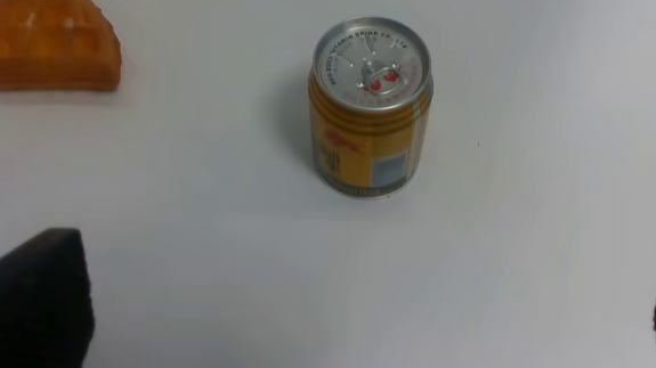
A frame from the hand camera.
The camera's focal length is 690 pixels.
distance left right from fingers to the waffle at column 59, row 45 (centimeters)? Approximately 17.3 centimeters to the left.
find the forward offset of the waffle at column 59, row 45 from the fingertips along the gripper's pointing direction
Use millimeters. Close to 298 millimeters.
